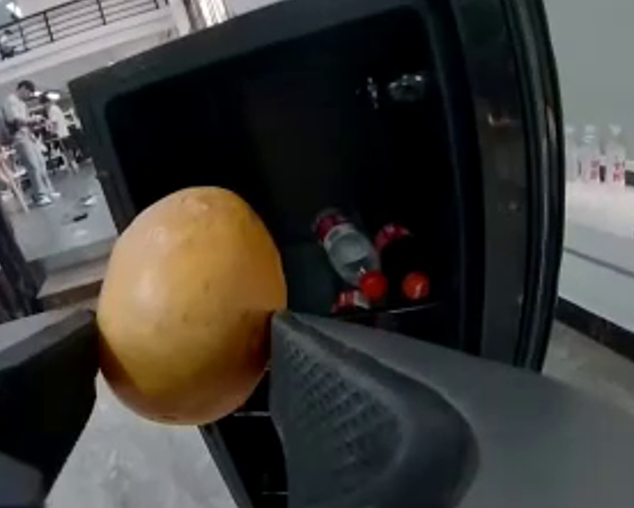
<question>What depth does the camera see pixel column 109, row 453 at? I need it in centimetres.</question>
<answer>104.1 centimeters</answer>
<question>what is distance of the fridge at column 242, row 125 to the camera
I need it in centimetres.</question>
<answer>58.9 centimeters</answer>
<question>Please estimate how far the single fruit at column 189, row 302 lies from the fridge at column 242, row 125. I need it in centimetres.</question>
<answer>55.7 centimeters</answer>
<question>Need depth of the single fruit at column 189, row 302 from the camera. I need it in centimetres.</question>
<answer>9.5 centimeters</answer>
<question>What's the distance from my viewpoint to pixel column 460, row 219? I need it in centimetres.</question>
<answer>35.2 centimeters</answer>
